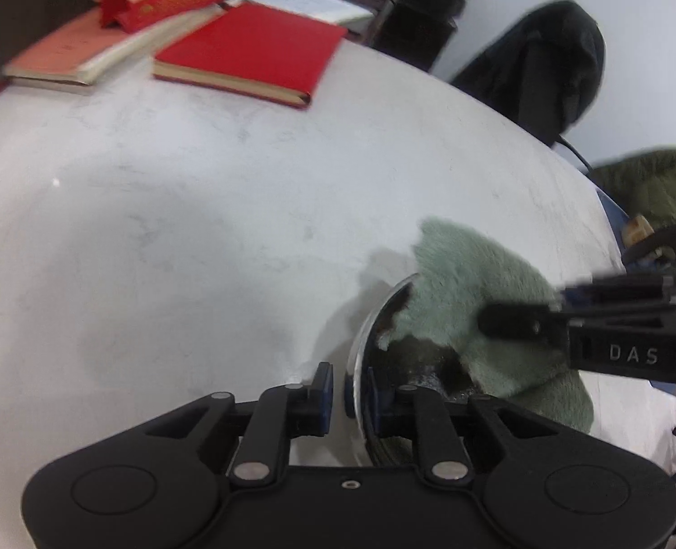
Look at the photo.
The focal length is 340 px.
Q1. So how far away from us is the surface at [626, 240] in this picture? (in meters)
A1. Roughly 0.424 m

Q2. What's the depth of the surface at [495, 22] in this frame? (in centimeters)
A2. Roughly 131.8 cm

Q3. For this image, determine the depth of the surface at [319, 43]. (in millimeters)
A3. Roughly 355 mm

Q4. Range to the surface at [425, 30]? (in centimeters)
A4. Roughly 132.1 cm

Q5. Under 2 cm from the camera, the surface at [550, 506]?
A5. No

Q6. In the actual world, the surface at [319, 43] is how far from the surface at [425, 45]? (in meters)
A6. Roughly 1.431 m

